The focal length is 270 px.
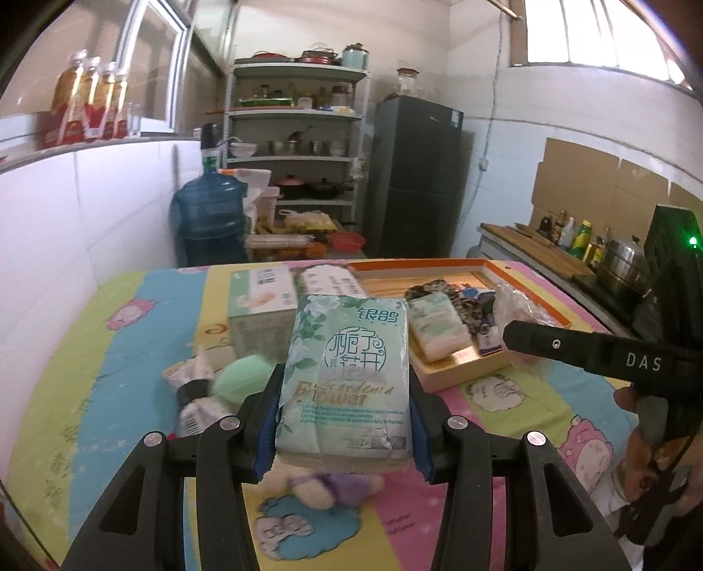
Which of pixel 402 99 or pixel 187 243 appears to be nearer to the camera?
pixel 187 243

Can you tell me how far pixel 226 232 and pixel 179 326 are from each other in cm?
72.0

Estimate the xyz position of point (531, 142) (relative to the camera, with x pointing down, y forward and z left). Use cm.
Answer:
(-104.7, 125.6, -122.2)

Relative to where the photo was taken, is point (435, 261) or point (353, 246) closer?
point (435, 261)

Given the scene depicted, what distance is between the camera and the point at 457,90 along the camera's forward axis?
5.739ft

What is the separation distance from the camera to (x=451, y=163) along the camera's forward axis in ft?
5.929

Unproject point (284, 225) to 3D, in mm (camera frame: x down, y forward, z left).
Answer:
(-410, 1412, 337)

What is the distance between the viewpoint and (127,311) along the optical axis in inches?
11.76

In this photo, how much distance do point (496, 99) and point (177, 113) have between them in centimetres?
209.8

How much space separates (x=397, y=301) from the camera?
12.3 centimetres

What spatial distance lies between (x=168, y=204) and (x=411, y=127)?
164.0 cm

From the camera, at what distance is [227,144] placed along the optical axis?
1533 millimetres

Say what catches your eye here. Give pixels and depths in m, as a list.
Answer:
- plush toy (334,483): 0.144 m
- green tissue pack (347,374): 0.097 m
- green round sponge (242,378): 0.188 m
- fridge (418,176): 1.824 m
- shelf rack (299,132): 1.859 m

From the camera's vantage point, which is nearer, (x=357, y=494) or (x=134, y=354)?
(x=357, y=494)

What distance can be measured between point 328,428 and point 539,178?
1889mm

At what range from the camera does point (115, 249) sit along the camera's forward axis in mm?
426

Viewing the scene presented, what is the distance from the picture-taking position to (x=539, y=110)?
1.096 meters

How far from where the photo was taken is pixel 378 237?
6.845 feet
